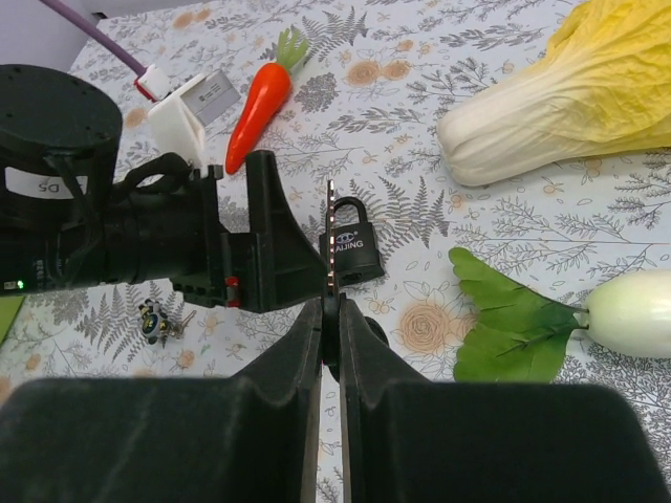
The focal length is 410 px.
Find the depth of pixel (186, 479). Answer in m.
0.029 metres

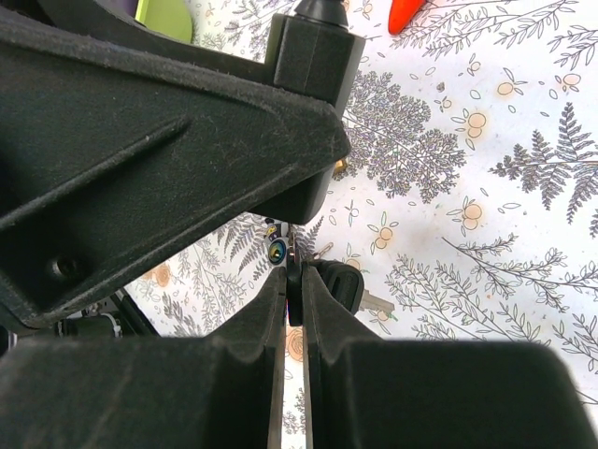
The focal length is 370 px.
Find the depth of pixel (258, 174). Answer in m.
0.084 metres

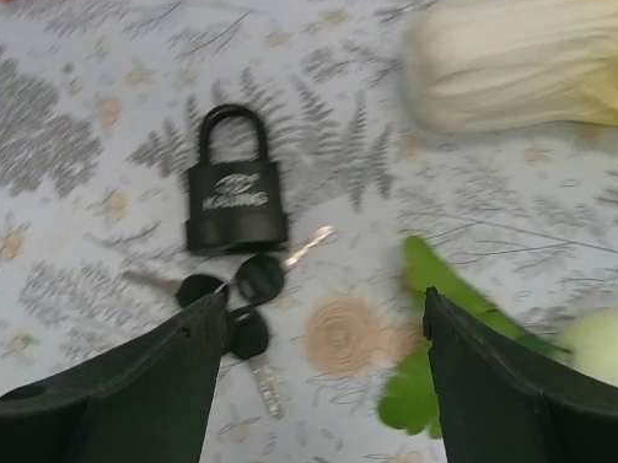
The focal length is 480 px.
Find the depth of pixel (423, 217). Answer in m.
0.287 metres

